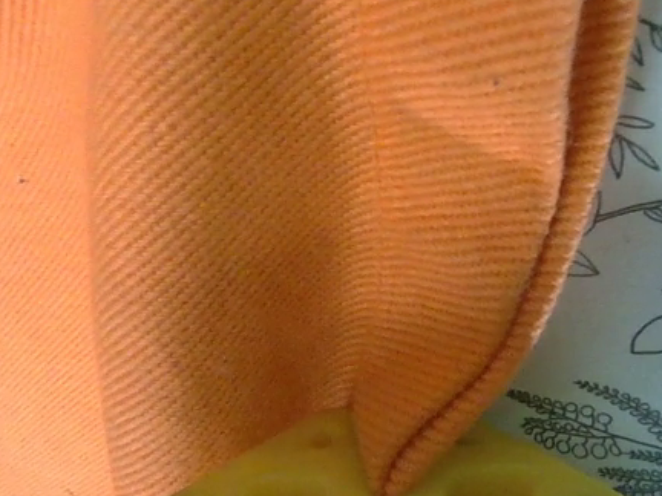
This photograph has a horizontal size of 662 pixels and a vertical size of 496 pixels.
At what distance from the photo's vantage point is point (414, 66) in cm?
6.5

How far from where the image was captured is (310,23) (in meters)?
0.07

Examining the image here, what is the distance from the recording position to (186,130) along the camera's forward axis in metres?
0.07

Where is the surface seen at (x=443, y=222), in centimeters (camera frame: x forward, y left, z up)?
(7.0, -1.3, 0.3)

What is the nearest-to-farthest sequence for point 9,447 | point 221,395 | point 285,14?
point 285,14 < point 221,395 < point 9,447

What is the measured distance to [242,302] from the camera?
3.46 inches

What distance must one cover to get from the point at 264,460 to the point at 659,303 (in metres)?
0.05

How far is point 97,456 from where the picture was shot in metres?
0.14

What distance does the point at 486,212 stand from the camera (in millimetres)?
66

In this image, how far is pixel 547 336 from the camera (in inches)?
3.12

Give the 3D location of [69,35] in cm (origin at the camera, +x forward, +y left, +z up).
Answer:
(8.8, 3.8, 3.1)

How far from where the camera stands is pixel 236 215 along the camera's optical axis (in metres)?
0.08

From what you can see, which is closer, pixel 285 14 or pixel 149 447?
pixel 285 14

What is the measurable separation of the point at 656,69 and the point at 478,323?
3.4 cm

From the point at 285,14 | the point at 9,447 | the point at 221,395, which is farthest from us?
the point at 9,447

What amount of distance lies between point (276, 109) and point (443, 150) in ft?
0.07

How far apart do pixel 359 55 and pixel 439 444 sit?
48 millimetres

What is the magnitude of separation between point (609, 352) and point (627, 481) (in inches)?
0.86

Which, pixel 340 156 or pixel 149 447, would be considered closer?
pixel 340 156

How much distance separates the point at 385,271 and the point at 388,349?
1.1 cm

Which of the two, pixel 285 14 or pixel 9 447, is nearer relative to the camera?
pixel 285 14

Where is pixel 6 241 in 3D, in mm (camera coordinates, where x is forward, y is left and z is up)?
(119, 62, 1)

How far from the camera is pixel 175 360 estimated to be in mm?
91
